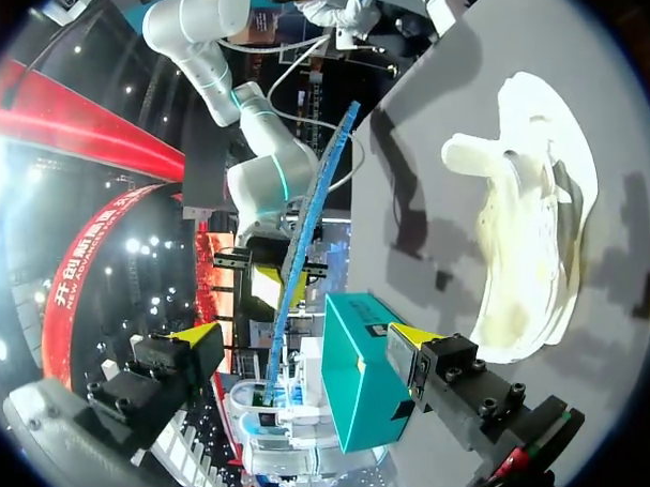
the spot at pixel 456,206 depth from viewpoint:
327 millimeters.
the spot at pixel 292,87 depth (from camera):
2227 millimeters.
camera-nearest of the spot at pixel 210,227 and the spot at pixel 479,125:
The spot at pixel 479,125.
the spot at pixel 494,346 observed depth:
130 millimeters.
camera-to-spot at pixel 373,206 distance:
698 millimeters.
the spot at pixel 270,259 depth value:
259 millimeters.
